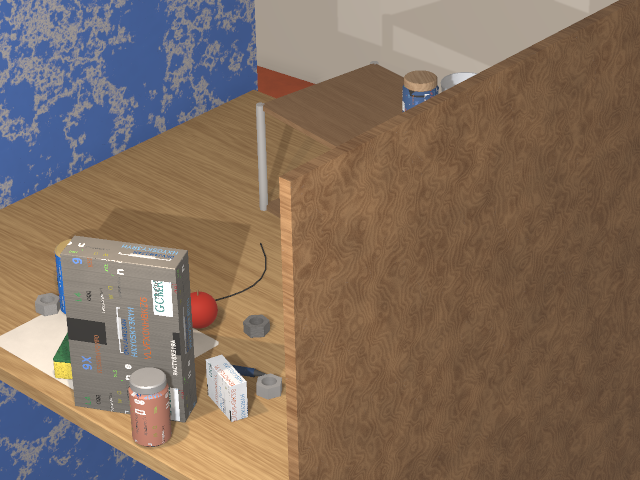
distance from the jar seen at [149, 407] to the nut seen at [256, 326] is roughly thirty-five centimetres
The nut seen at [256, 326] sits three hundred twenty-three centimetres from the camera.
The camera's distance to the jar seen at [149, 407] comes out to two hundred ninety-four centimetres.
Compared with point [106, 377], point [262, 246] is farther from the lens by forty-six centimetres.
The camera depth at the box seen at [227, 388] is three hundred one centimetres.
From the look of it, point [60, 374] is three hundred fourteen centimetres from the camera.
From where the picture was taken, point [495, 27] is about five hundred seventy-one centimetres away.
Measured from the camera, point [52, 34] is three hundred fifty-nine centimetres away.
